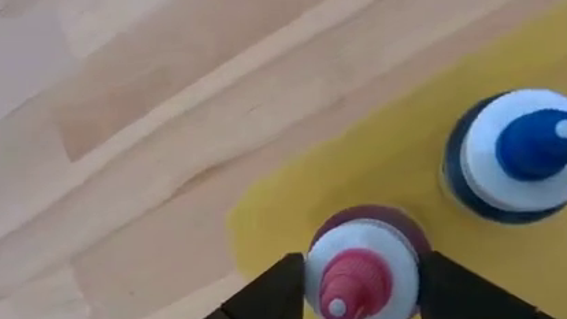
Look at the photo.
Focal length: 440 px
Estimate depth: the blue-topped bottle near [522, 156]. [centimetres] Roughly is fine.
Approx. 9 centimetres

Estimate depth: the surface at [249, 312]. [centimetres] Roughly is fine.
Approx. 7 centimetres

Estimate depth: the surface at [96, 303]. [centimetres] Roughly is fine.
Approx. 24 centimetres

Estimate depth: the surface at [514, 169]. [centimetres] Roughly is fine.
Approx. 9 centimetres

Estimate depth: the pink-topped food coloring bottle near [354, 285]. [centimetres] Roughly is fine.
Approx. 9 centimetres

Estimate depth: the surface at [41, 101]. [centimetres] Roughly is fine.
Approx. 26 centimetres

